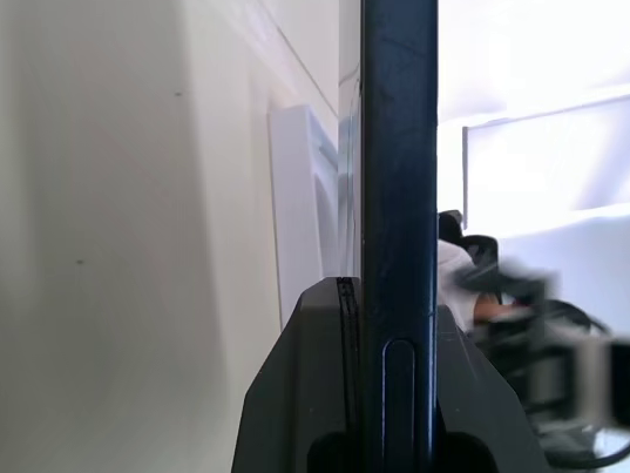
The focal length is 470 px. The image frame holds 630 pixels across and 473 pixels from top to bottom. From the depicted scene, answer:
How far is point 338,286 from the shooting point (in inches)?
3.51

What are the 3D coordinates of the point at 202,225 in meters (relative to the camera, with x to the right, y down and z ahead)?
(-0.044, -0.004, 0.182)

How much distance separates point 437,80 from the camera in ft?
0.199

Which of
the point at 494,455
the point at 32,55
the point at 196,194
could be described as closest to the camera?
the point at 494,455

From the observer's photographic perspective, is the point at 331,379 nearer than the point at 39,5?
Yes

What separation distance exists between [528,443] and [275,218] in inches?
8.32

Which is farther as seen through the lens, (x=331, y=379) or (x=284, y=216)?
(x=284, y=216)

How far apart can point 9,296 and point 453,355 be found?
91 mm

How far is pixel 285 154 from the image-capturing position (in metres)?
0.269

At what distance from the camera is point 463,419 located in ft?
0.201

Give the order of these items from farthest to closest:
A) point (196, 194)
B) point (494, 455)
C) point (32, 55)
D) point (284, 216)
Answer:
1. point (284, 216)
2. point (196, 194)
3. point (32, 55)
4. point (494, 455)

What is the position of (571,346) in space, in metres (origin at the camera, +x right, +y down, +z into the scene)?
(0.130, 0.056, 0.228)

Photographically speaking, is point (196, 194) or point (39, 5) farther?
point (196, 194)

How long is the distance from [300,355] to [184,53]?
0.154 m

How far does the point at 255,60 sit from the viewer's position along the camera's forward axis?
0.849ft

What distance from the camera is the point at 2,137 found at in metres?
0.101

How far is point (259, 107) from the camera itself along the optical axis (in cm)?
26.0

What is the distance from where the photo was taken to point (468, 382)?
0.068 metres

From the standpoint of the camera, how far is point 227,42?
0.730 feet

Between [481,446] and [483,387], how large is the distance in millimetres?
11

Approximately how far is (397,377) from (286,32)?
0.311 meters

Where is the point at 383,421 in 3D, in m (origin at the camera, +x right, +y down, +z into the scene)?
(0.009, 0.024, 0.057)
